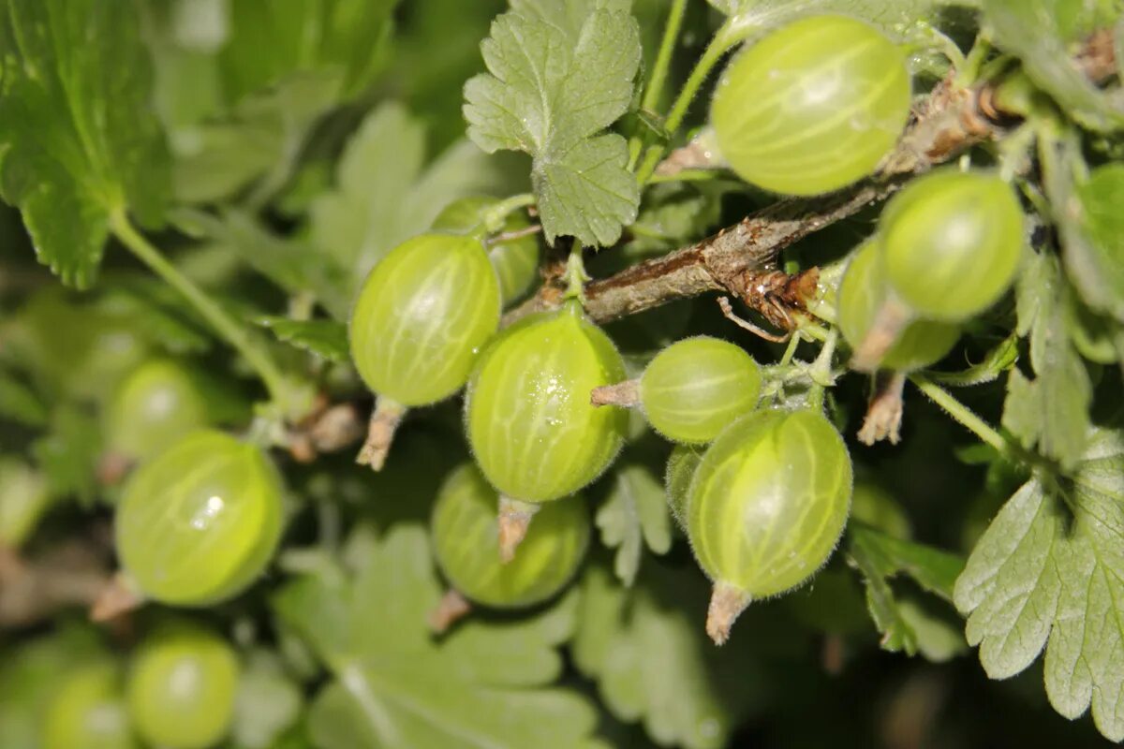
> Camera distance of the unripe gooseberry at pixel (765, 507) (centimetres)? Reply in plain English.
14.6 centimetres or so.
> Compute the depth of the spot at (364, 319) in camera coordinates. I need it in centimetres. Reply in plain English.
The spot at (364, 319) sits about 16.5 centimetres away.
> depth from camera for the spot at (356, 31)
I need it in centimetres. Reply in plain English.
Close to 21.3 centimetres.
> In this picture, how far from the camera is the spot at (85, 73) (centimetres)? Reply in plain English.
Roughly 18.8 centimetres.
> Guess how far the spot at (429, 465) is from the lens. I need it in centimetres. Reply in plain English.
Depth: 21.5 centimetres.
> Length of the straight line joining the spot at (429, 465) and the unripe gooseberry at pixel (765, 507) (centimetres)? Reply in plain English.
It's about 7.6 centimetres.
